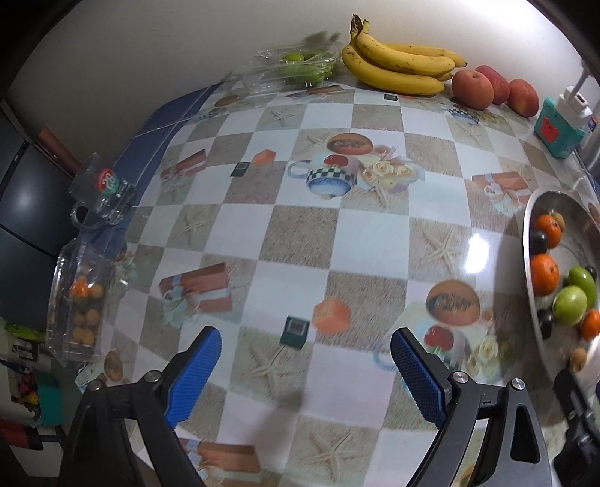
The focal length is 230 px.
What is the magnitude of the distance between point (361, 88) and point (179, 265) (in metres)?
0.371

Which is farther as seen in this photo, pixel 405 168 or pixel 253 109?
pixel 253 109

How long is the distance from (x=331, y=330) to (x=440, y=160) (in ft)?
0.709

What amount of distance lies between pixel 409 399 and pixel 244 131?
37.2 centimetres

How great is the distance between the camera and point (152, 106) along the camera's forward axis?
1.549ft

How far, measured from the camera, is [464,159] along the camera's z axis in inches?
7.93

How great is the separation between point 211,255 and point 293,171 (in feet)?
0.416

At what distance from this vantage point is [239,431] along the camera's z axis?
157 millimetres

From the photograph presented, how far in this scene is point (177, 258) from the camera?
9.22 inches

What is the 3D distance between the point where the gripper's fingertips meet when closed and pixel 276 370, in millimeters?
70

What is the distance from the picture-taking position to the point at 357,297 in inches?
7.10

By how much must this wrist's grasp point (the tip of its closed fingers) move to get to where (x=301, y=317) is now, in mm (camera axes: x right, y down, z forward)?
(-2, 9, 53)

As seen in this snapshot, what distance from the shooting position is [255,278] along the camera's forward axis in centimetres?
20.5

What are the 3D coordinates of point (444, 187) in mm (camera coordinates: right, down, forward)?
(144, -78, 196)

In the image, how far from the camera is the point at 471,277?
0.163 meters

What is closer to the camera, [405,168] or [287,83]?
[405,168]

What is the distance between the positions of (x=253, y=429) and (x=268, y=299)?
0.118 m

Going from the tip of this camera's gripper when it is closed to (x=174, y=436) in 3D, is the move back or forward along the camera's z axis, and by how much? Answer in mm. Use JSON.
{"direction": "back", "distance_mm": 88}

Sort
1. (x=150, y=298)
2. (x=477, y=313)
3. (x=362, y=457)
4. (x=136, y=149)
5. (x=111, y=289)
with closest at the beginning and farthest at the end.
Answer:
(x=362, y=457) → (x=477, y=313) → (x=150, y=298) → (x=111, y=289) → (x=136, y=149)

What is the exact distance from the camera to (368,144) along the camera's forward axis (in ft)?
0.767

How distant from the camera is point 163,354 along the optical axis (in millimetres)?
197

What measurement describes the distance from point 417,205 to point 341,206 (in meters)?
0.075

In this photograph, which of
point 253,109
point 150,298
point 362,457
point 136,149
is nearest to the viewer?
point 362,457

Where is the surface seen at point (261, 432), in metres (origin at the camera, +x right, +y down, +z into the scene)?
(-0.036, 0.142, 0.154)

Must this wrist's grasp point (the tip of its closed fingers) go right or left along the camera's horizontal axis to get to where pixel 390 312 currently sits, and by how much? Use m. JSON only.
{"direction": "right", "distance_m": 0.068}

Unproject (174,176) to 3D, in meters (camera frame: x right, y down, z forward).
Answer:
(-0.196, -0.133, 0.293)

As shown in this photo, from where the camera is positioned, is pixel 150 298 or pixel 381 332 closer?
pixel 381 332
